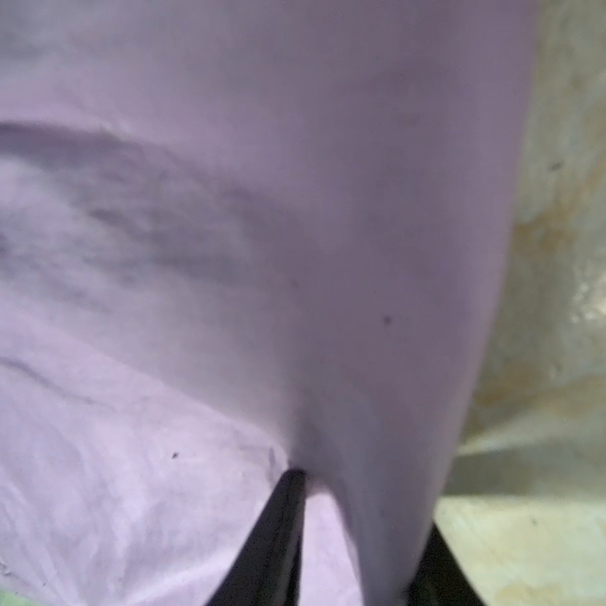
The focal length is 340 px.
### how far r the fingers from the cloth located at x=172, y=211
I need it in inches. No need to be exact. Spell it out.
Three inches.

